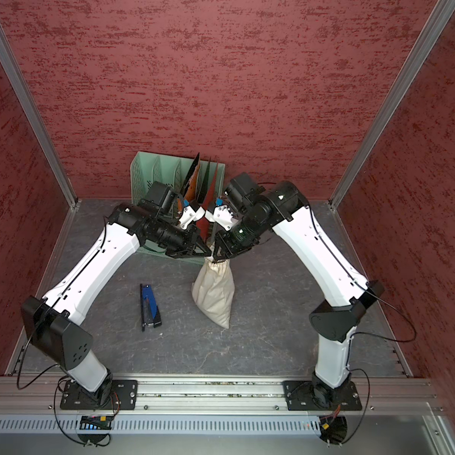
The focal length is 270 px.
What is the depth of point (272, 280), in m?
0.989
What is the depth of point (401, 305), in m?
0.885
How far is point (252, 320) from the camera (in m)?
0.896
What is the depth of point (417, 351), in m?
0.824
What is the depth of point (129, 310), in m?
0.915
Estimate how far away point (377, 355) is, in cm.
82.7
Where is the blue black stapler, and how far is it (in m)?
(150, 316), 0.872 m
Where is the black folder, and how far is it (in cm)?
(183, 187), 84.2 cm
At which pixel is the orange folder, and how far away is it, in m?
(193, 182), 0.868 m
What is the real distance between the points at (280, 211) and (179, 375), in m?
0.598
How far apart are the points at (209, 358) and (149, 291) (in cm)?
28.8
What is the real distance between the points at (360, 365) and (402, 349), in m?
0.192
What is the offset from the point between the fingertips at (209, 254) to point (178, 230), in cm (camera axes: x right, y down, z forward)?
-7.8, -6.2, -6.9
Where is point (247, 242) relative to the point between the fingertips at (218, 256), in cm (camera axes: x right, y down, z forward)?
5.5, -4.1, -10.1
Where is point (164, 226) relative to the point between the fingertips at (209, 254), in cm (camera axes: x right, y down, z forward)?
-10.7, -7.3, -9.0
